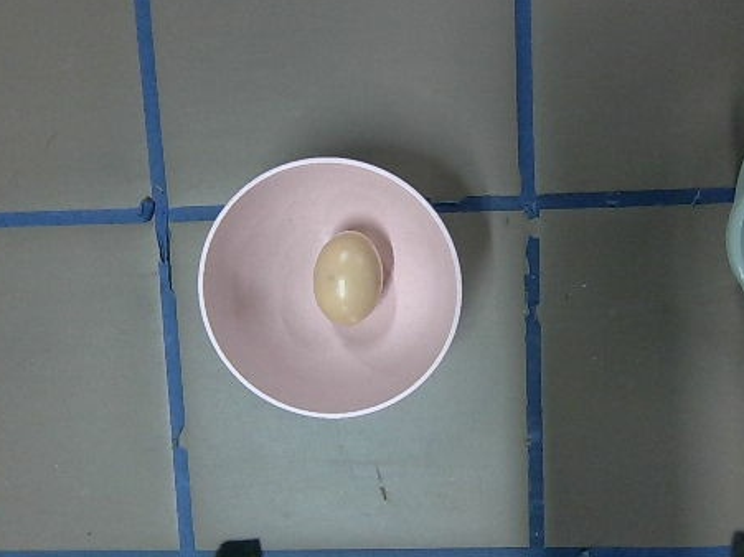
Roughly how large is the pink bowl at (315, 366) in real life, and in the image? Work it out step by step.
True size: about 14.8 cm
Edge pixels: (198, 287), (461, 287)
Size in pixels = 461 - 198 = 263 px
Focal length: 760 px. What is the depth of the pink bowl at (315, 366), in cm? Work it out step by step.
Depth = focal length * true size / size in pixels = 760 * 14.8 / 263 = 42.8 cm
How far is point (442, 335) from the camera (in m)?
0.437
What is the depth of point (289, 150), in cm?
48.6
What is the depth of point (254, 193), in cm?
43.3
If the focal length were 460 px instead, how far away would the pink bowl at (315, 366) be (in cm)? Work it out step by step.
Depth = focal length * true size / size in pixels = 460 * 14.8 / 263 = 25.9 cm
